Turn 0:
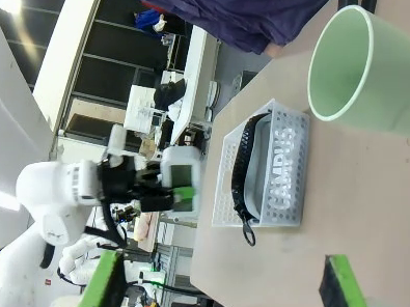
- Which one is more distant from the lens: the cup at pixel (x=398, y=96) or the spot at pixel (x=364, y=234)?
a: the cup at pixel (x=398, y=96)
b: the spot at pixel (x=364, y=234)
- b
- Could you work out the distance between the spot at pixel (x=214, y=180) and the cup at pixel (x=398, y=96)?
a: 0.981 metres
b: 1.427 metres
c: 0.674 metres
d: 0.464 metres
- a
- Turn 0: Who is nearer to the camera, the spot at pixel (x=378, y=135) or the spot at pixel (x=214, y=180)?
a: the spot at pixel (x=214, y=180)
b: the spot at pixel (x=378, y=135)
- b
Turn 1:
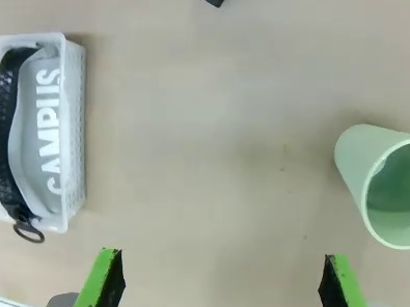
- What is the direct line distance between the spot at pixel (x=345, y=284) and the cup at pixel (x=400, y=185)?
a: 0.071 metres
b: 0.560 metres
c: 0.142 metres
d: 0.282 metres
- d
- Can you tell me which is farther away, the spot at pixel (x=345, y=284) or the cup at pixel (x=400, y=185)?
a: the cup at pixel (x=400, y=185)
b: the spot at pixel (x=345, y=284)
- a
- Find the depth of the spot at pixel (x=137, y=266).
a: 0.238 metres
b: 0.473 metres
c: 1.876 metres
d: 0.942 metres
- b
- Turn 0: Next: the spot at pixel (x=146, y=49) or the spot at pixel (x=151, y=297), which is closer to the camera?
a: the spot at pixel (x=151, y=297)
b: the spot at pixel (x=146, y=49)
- a
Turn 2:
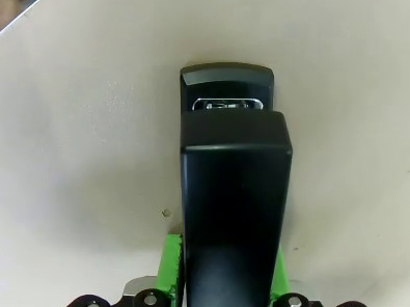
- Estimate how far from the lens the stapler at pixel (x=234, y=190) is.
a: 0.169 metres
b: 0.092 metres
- b
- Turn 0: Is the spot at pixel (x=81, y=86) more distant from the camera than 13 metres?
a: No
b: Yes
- a
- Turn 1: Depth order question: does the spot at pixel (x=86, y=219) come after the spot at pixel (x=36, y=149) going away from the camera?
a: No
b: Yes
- b
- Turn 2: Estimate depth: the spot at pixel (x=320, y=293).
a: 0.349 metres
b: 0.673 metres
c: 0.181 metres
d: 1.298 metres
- c
